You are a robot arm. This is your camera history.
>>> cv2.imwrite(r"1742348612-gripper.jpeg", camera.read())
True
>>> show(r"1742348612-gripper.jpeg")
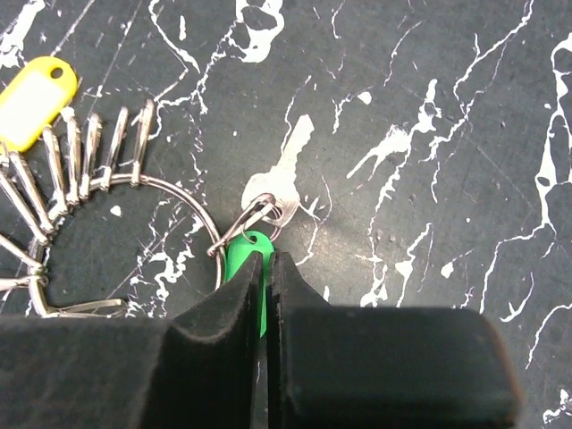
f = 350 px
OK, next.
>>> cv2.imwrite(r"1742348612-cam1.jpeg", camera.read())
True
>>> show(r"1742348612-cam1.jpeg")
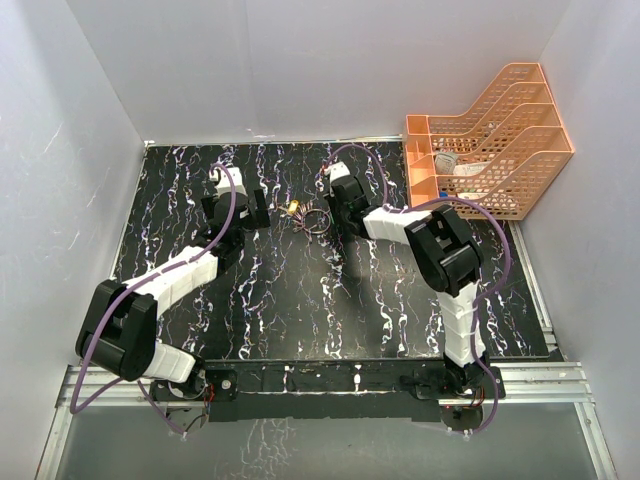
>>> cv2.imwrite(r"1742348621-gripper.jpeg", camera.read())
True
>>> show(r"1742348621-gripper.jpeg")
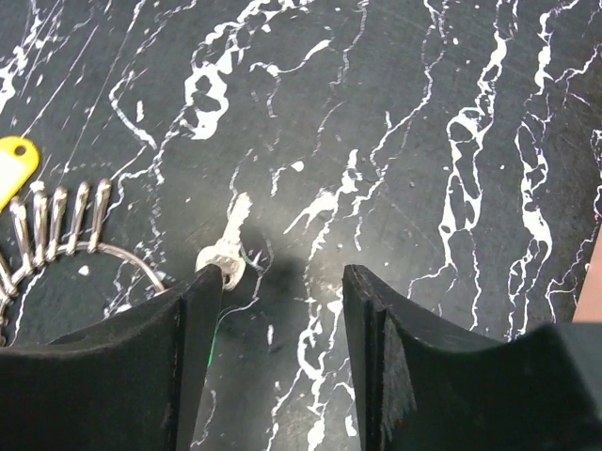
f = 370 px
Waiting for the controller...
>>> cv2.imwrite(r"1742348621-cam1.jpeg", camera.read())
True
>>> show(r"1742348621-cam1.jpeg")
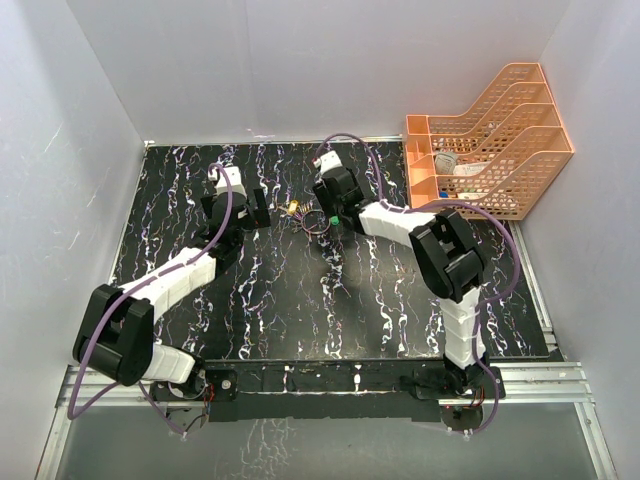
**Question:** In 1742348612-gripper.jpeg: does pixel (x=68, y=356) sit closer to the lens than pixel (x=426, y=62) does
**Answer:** yes

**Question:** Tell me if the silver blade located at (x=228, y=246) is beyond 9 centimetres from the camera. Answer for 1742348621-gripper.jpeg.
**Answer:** yes

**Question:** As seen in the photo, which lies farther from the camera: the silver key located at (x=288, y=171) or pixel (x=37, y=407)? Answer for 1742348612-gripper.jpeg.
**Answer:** the silver key located at (x=288, y=171)

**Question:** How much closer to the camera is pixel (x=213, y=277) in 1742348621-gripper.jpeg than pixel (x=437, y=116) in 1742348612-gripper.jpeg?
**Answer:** 3.8 centimetres

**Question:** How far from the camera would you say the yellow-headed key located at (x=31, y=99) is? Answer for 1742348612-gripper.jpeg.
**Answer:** around 15.1 centimetres

